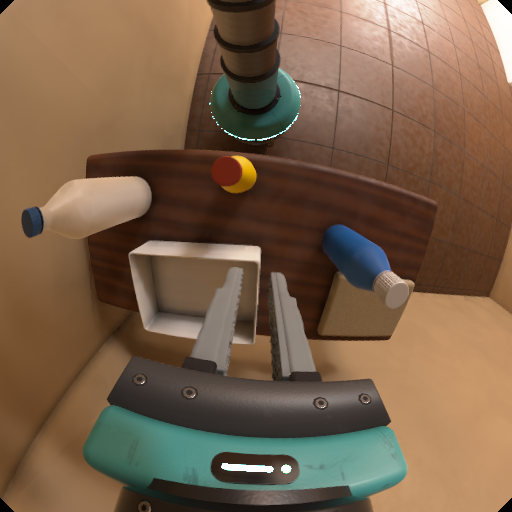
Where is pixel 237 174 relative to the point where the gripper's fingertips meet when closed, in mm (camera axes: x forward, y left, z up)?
(48, 19, 106)

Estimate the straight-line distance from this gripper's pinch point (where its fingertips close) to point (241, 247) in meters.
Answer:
0.229

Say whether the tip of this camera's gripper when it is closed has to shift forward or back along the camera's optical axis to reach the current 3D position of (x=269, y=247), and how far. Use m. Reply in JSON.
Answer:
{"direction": "forward", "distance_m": 0.242}

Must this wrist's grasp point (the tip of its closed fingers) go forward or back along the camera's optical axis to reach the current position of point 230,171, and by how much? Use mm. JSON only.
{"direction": "forward", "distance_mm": 47}

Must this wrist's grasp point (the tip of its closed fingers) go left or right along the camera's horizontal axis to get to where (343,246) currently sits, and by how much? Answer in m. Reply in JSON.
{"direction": "right", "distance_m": 0.130}

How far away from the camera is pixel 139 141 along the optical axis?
2.062 feet

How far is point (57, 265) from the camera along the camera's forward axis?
0.362 metres

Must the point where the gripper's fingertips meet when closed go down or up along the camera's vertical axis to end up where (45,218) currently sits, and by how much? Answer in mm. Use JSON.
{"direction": "up", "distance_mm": 62}

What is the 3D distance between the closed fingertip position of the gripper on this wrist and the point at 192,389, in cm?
12.1

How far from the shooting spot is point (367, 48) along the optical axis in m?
0.761

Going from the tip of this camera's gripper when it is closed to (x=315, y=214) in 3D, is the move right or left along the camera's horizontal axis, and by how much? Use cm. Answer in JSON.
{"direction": "right", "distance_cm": 11.2}

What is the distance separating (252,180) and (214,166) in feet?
0.285

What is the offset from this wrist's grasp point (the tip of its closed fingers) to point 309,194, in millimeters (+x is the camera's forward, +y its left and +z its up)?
(205, -99, 132)

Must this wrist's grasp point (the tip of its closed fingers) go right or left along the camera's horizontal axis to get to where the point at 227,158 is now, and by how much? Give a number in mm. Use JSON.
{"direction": "left", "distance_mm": 30}

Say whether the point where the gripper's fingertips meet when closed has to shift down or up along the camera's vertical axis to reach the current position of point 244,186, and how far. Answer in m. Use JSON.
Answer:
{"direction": "up", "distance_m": 0.114}

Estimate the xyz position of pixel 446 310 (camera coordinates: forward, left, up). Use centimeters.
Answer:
(106.0, -137.6, -39.4)

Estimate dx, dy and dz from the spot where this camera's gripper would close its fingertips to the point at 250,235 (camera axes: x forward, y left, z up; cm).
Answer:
(23.5, 1.0, 5.8)

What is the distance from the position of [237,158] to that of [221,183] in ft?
0.227

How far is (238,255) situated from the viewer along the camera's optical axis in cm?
34.9
